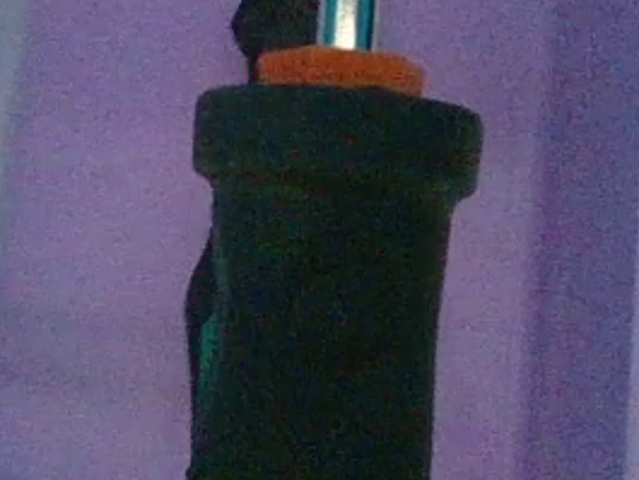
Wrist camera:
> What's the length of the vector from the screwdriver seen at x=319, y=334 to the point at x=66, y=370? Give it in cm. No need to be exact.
15 cm.
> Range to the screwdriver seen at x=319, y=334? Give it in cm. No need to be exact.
7 cm.
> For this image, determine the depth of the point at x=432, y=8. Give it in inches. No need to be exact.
8 in.
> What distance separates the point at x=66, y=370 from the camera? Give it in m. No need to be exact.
0.21 m.
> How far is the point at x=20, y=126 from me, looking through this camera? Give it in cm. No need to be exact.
21 cm.
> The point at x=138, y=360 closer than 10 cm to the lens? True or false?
False.
